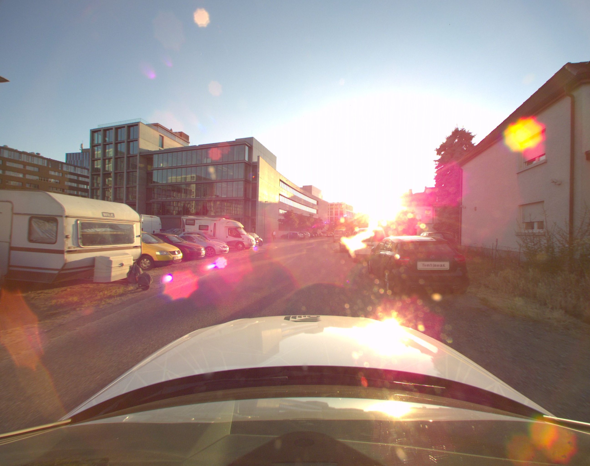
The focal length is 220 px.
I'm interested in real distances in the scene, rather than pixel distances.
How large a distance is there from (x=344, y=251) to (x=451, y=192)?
393 inches

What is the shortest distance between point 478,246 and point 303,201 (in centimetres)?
6098

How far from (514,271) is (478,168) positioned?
875 centimetres

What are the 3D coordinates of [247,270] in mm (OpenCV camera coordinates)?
(-2167, 1612, 9341)

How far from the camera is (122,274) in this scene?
19.0 ft

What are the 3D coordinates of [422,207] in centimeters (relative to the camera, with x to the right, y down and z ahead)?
(1913, -366, 3419)

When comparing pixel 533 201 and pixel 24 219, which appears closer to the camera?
pixel 24 219

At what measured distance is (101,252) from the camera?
18.3 ft

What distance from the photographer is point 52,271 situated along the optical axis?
4.85m

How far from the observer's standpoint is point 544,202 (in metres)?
8.09

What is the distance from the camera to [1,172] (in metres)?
79.0

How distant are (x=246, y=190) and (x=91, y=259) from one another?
39.8 m

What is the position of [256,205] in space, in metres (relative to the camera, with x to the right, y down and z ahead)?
(-7.78, -4.74, 40.34)

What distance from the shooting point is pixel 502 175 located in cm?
1059

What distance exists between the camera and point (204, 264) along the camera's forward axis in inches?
431

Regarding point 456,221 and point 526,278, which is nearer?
point 526,278

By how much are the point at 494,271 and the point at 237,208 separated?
3962 centimetres

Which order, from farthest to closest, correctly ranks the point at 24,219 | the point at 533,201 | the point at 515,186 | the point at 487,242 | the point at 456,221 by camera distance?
the point at 456,221
the point at 487,242
the point at 515,186
the point at 533,201
the point at 24,219

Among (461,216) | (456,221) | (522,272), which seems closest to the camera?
(522,272)

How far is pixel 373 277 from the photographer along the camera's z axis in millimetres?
7736

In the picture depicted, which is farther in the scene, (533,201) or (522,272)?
(533,201)

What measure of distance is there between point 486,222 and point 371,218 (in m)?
38.8

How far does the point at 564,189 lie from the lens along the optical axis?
24.0ft
